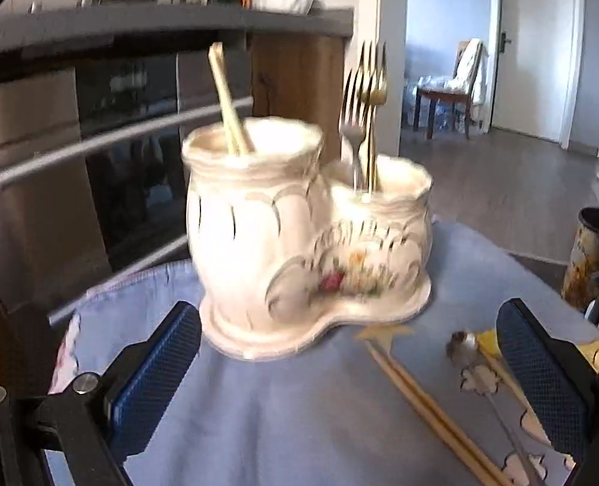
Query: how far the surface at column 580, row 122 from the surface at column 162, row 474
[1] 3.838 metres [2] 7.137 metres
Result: 1
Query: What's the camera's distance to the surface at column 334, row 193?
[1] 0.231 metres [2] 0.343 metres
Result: 1
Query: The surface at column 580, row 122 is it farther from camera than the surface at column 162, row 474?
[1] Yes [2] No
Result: 1
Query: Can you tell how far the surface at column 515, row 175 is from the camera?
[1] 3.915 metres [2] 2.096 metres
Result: 2
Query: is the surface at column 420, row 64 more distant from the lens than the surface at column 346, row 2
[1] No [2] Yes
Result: 2
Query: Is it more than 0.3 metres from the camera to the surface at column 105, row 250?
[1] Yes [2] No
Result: 1
